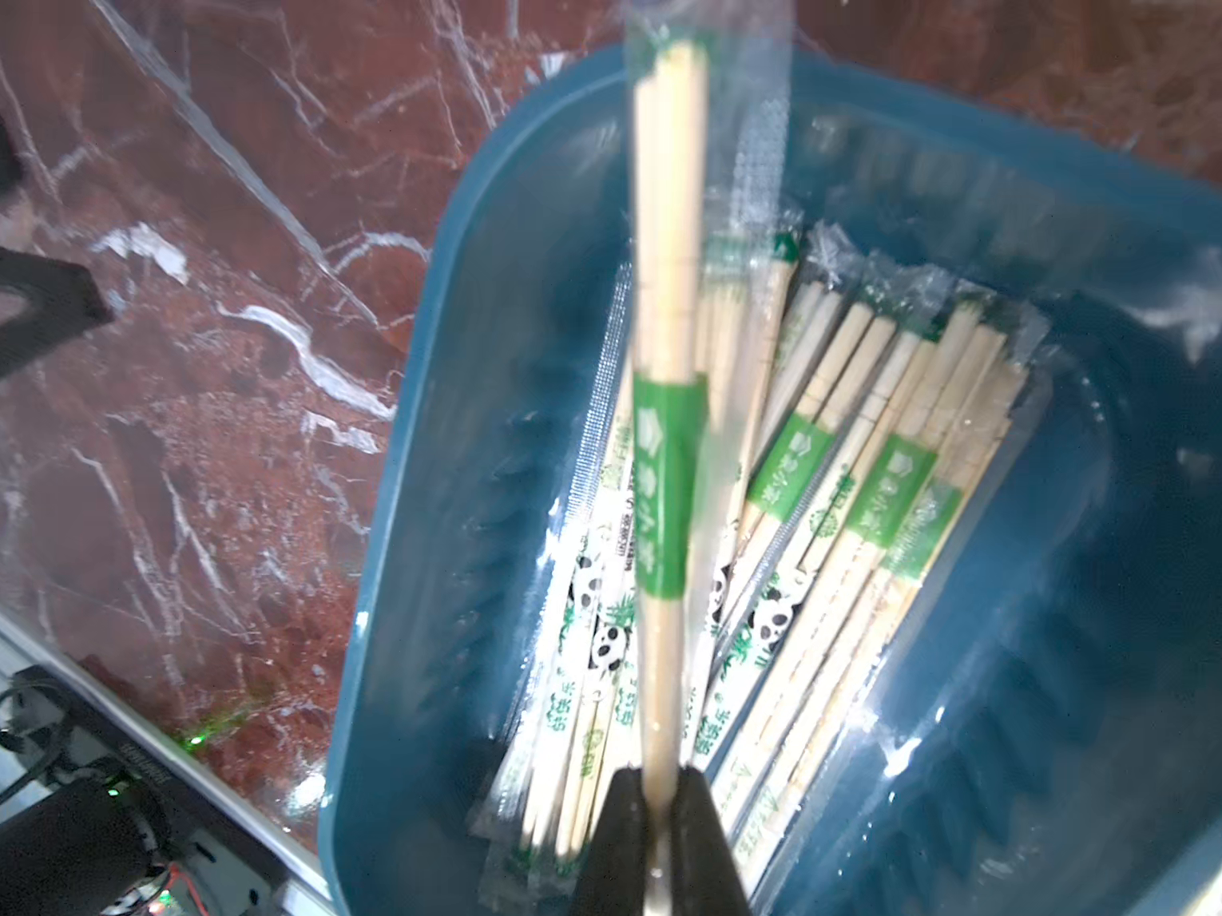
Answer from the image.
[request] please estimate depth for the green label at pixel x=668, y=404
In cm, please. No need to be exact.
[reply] About 8 centimetres.
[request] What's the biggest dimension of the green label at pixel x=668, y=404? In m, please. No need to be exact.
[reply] About 0.03 metres.
